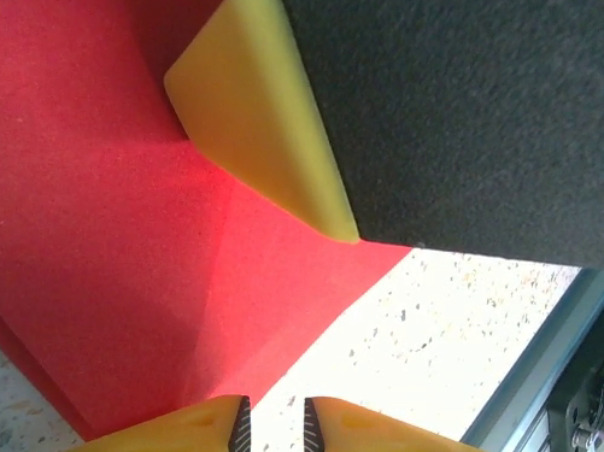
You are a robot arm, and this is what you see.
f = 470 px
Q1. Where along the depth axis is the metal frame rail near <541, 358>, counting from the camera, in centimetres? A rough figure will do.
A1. About 24 cm

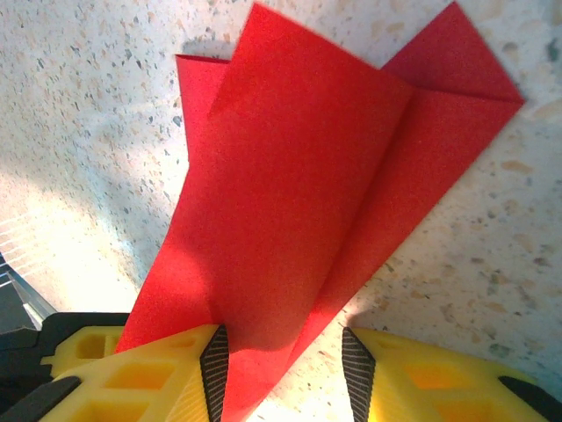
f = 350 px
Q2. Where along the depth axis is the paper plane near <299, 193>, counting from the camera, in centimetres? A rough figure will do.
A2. About 7 cm

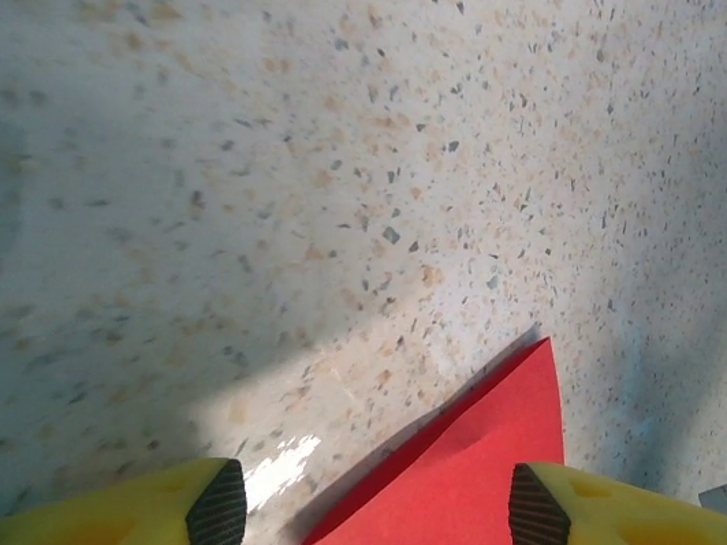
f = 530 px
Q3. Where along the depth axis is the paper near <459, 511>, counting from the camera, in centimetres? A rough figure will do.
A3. About 14 cm

